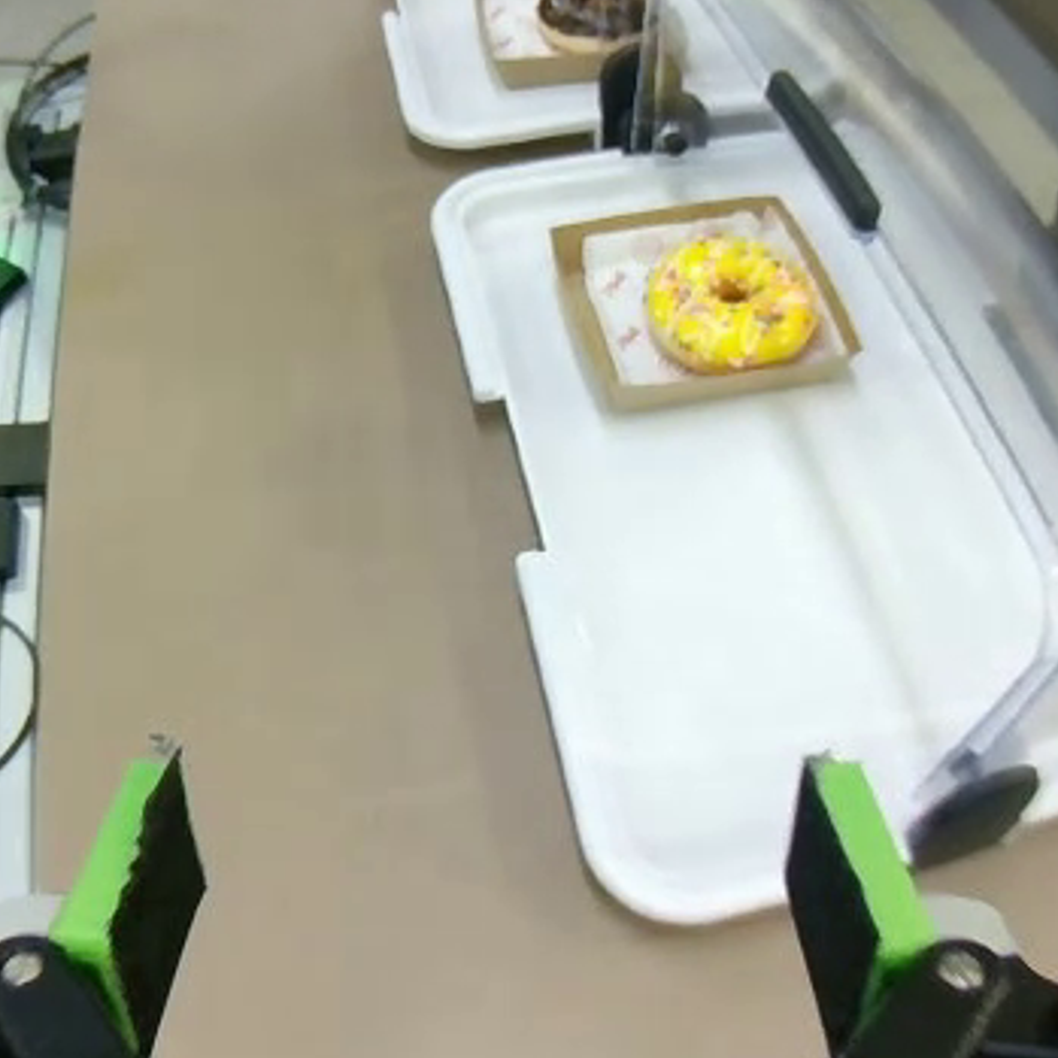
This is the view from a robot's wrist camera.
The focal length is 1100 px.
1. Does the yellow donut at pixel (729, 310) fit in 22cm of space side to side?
yep
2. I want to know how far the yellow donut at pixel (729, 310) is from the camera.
Estimated at 22.6in.
